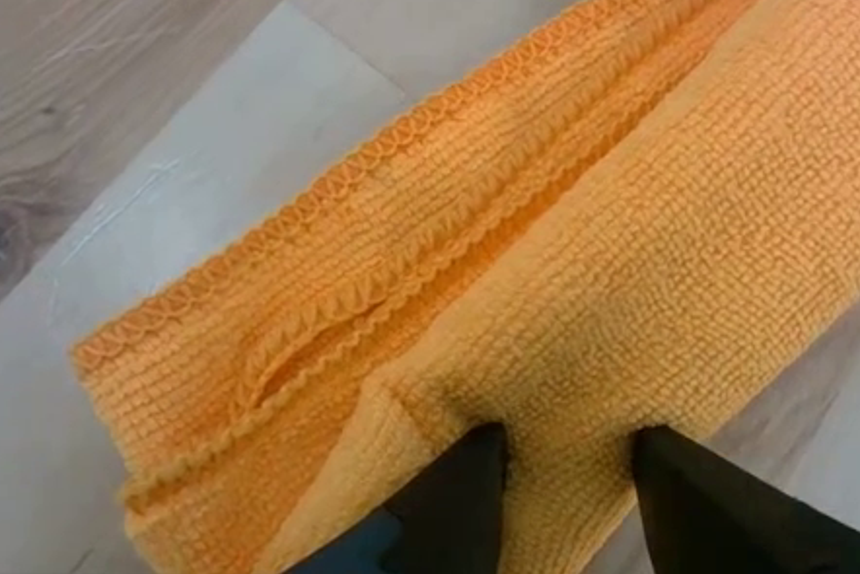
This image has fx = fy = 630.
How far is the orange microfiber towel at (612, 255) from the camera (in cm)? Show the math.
True span ≈ 7.5 cm
Endpoints: (441, 94), (756, 390)
Span in the image = √((756 - 441)² + (390 - 94)²) = 432 px
Depth = focal length × true span / span in the image = 630 × 7.5 / 432 = 10.9 cm
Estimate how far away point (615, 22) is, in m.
0.117
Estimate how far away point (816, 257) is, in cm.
10.6
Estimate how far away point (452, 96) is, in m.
0.112
